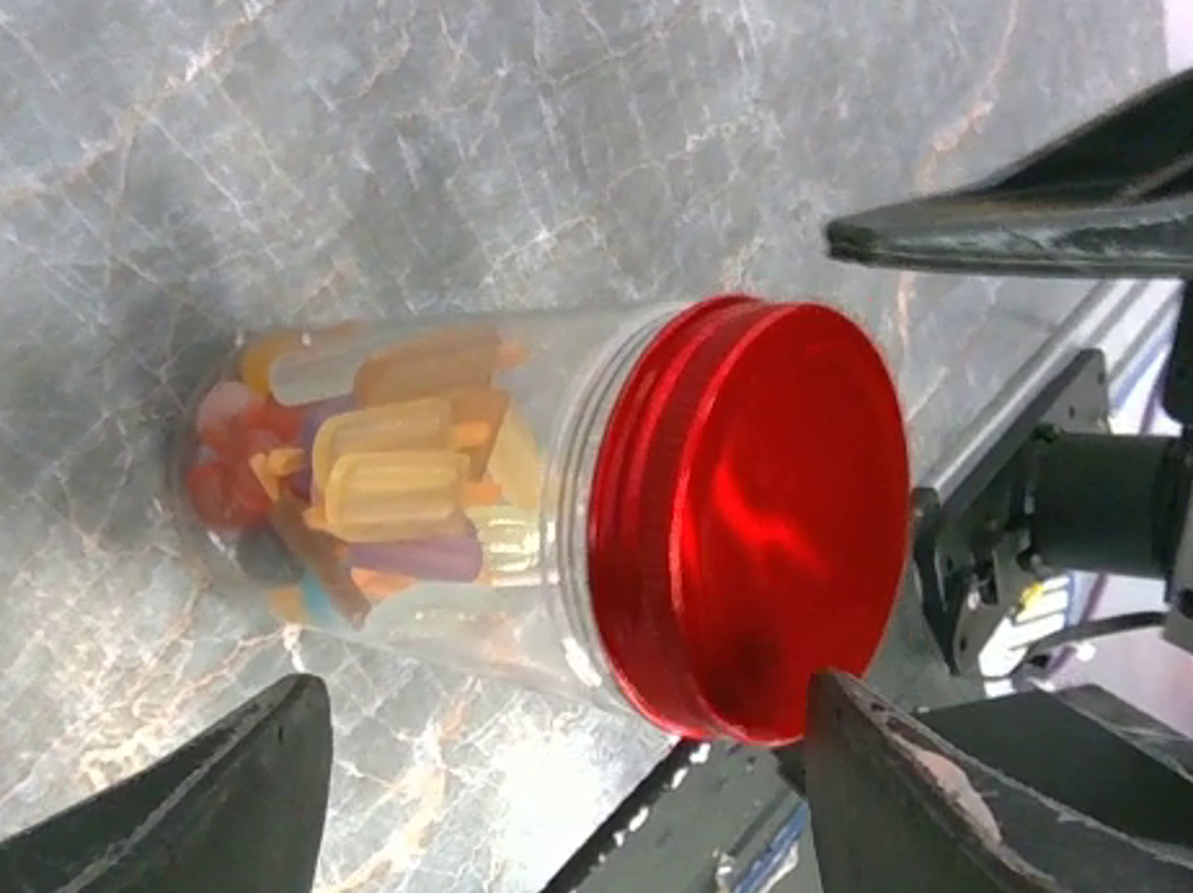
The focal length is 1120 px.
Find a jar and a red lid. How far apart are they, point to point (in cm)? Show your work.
Jar: pixel (561, 499), depth ≈ 14.6 cm
Red lid: pixel (752, 465), depth ≈ 14.7 cm
Gap in the image plane ≈ 2.5 cm
Depth gap = 14.7 - 14.6 = 0.1 cm
Straight-line distance = √(gap in the image plane² + depth gap²) = √(2.5² + 0.1²) = 2.5 cm
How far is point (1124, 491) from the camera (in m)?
0.464
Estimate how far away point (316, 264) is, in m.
0.237
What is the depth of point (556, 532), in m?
0.147
